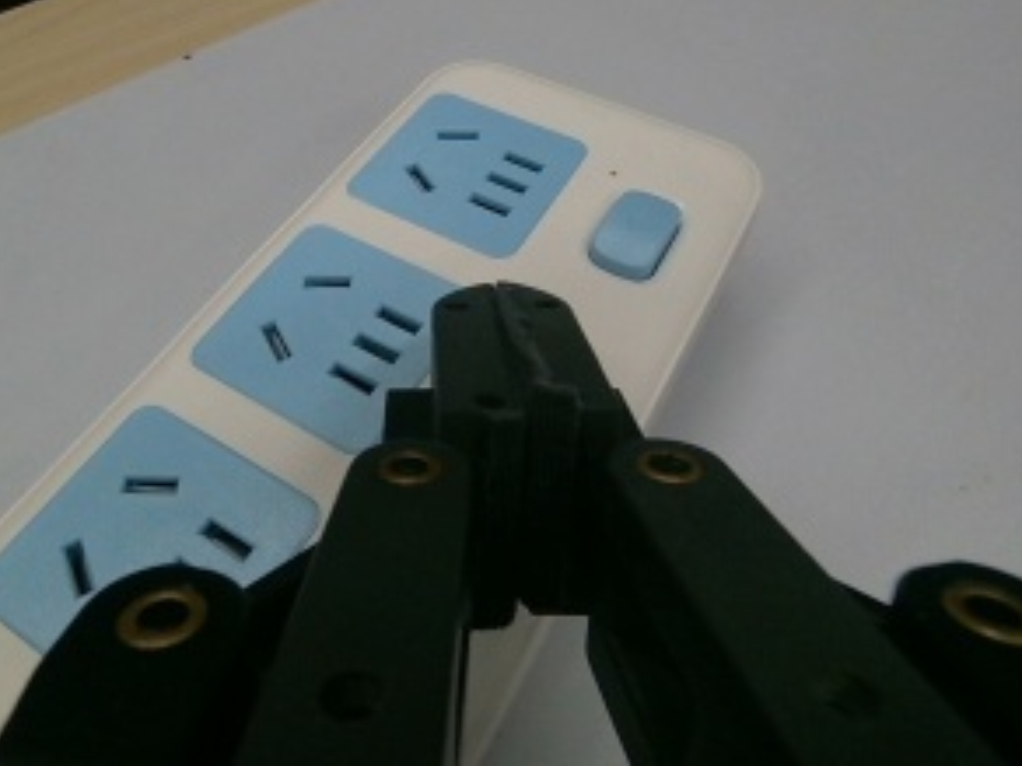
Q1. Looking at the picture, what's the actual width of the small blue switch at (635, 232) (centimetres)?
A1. ~1.2cm

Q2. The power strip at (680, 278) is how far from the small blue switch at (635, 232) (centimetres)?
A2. ~1.1cm

